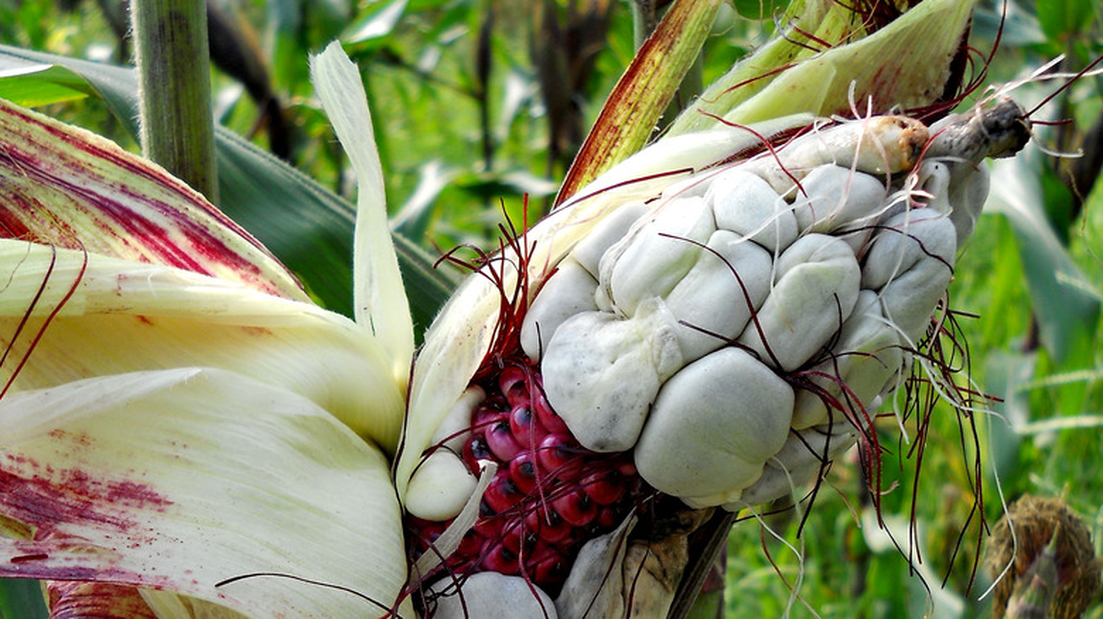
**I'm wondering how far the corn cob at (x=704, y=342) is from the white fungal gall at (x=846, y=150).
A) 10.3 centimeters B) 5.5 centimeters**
B

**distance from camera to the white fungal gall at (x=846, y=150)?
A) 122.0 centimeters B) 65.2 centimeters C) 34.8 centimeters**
C

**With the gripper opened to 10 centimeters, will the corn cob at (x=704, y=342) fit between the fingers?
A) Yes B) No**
A

